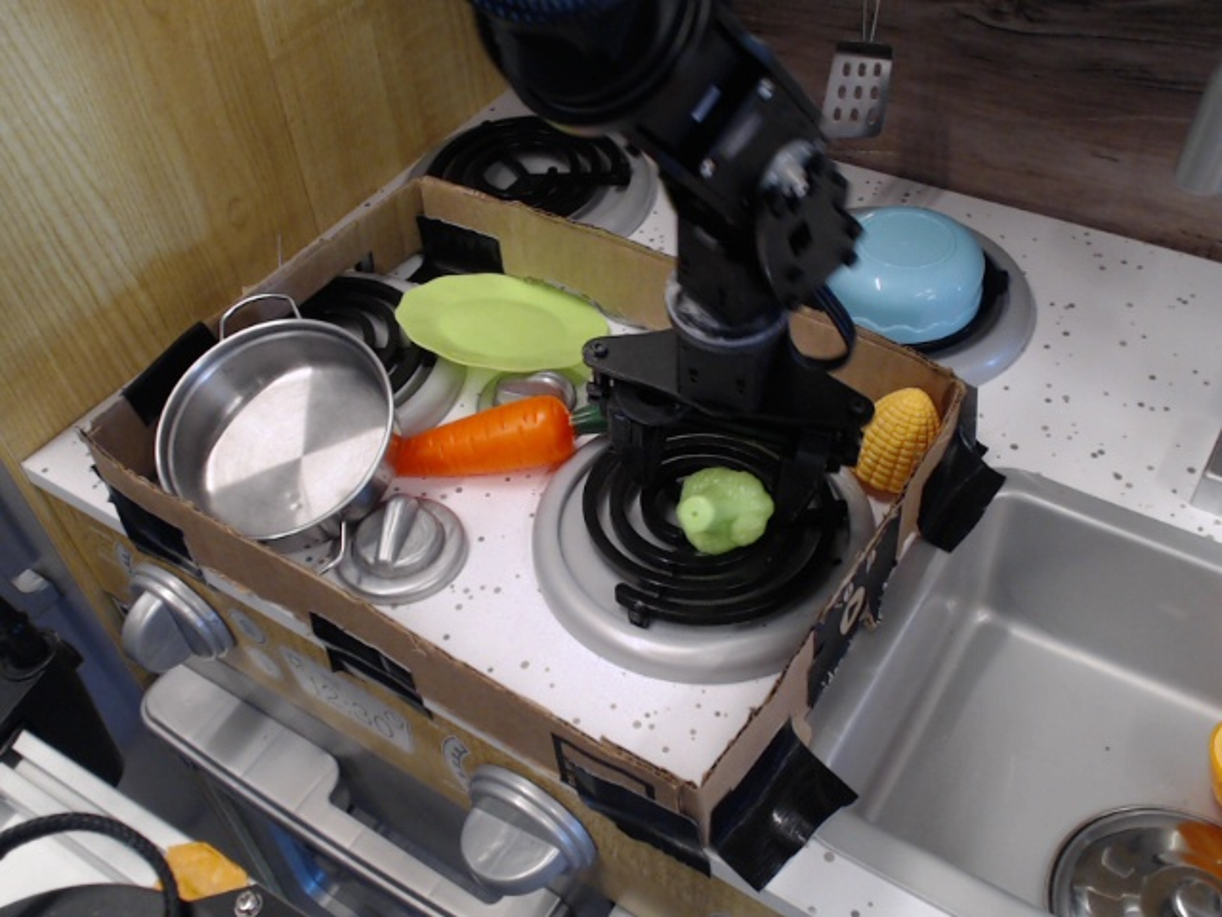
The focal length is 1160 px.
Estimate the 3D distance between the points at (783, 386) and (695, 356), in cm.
3.8
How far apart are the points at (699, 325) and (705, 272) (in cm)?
1.9
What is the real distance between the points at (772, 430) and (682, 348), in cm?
5.4
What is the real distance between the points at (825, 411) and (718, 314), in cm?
6.1
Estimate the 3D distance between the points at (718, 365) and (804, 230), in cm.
6.5
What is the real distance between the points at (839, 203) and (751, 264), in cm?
3.6
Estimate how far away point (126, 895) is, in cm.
26.9
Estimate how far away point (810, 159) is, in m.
0.298
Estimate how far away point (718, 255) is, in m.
0.329
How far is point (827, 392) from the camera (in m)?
0.393
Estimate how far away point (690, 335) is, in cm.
35.5
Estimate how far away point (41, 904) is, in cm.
26.9
